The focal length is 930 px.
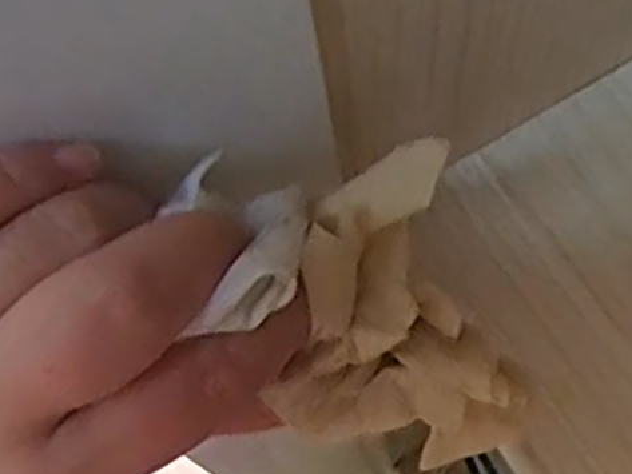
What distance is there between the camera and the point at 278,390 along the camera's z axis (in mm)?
200

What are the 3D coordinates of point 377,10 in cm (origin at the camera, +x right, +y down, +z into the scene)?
(1.5, -5.4, 21.8)

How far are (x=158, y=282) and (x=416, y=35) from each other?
0.106 metres

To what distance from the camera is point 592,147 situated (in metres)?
0.320

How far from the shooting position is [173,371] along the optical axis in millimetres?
181

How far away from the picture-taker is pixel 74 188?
0.184 metres

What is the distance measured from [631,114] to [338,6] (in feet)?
0.529

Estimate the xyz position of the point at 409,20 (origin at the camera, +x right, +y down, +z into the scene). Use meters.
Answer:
(0.024, -0.055, 0.231)

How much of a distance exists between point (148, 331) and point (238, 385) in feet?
0.095

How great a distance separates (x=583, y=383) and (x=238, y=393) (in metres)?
0.134

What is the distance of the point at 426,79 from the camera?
0.855 feet

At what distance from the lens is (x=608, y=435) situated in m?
0.280

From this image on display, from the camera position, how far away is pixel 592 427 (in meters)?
0.281

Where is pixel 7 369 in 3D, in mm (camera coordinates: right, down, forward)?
(-55, 23, 172)

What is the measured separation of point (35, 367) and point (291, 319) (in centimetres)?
4.8

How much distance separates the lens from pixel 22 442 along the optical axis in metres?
0.180

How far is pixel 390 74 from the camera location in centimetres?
24.6

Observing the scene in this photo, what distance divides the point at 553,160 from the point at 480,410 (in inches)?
4.94
